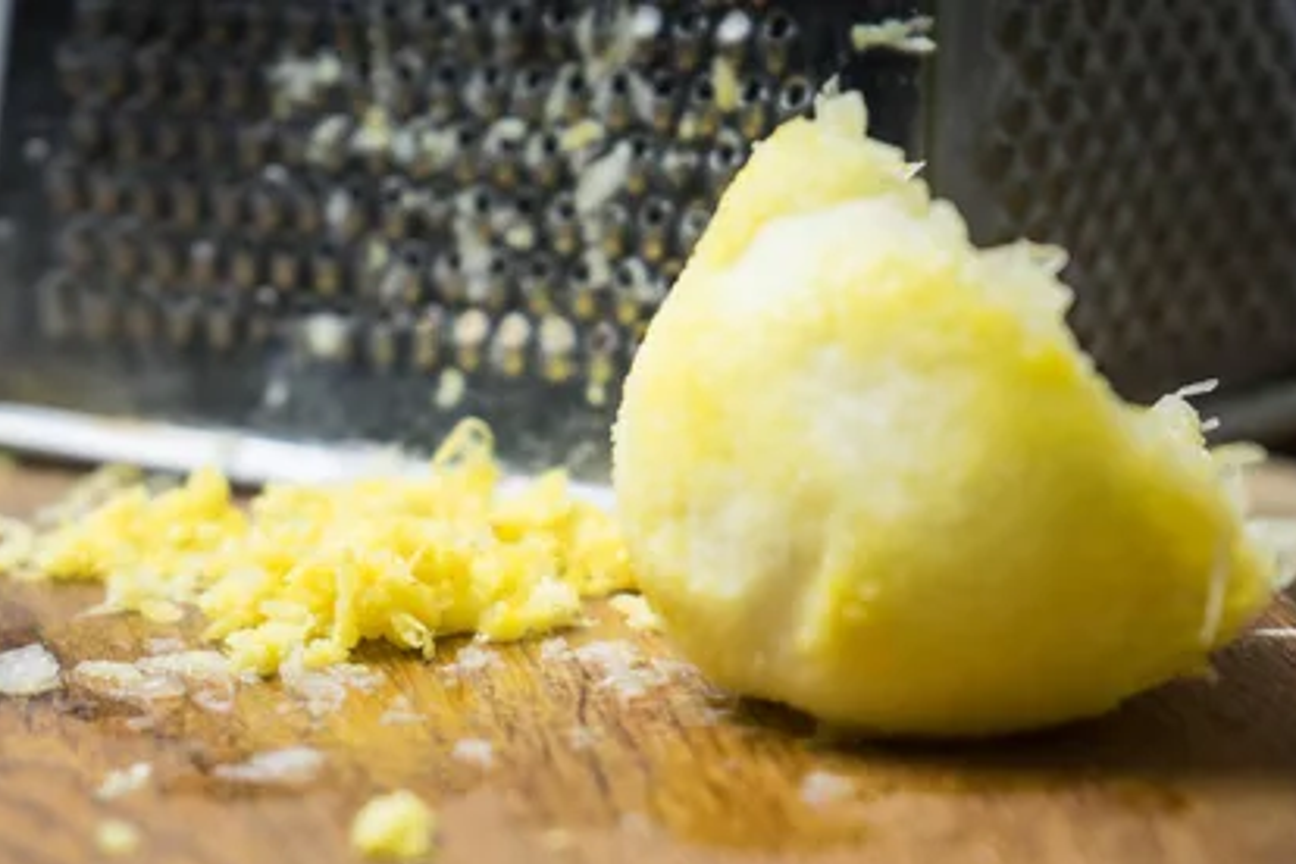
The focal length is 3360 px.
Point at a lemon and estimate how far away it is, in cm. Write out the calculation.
Pixel: (915, 471)
Edge pixels: (677, 289), (1191, 671)
Size in pixels = sqrt((1191 - 677)**2 + (671 - 289)**2) = 640 px
Actual size ~ 6.0 cm
Distance = focal length * actual size / size in pixels = 3360 * 6.0 / 640 = 31.5 cm
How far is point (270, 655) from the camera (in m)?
0.348
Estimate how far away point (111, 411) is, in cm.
44.6
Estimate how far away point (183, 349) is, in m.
0.443
